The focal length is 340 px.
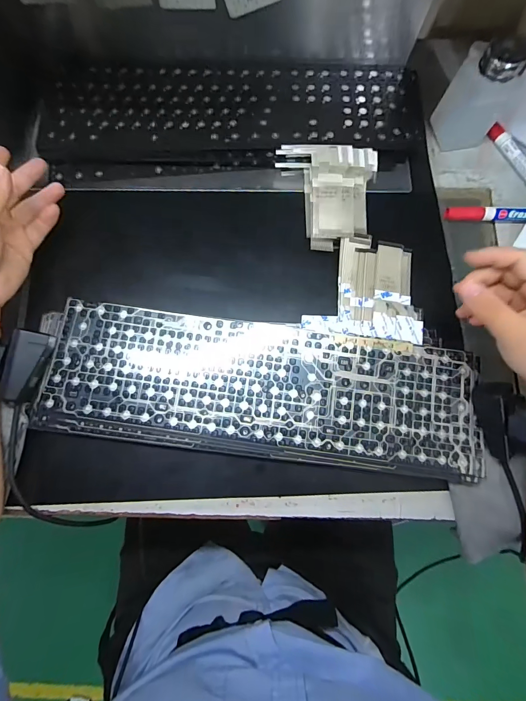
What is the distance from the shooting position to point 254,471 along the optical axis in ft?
1.095

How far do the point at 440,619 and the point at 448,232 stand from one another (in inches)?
52.12

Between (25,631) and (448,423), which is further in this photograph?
(25,631)

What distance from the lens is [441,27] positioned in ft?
1.633

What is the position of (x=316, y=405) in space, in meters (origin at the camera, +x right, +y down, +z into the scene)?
(0.053, 0.055, 0.337)

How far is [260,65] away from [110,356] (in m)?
0.418

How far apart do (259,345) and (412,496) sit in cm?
21.8

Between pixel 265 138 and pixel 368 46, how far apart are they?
181 millimetres

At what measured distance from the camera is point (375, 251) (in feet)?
1.226

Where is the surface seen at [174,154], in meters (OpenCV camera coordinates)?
(-0.107, -0.238, 0.409)

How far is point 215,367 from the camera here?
0.344 m

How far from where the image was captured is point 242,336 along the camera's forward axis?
0.351m

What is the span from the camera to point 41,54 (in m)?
0.416

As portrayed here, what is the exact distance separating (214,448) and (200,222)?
0.250 m

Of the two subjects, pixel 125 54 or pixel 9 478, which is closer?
pixel 9 478

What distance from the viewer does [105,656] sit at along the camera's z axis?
0.481m

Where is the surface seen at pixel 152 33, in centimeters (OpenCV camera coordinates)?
(-14.3, -40.9, 43.4)

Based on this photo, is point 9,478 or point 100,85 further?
point 100,85

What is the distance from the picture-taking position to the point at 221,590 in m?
0.472

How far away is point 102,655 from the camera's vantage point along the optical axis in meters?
0.487

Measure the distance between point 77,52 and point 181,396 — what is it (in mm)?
462
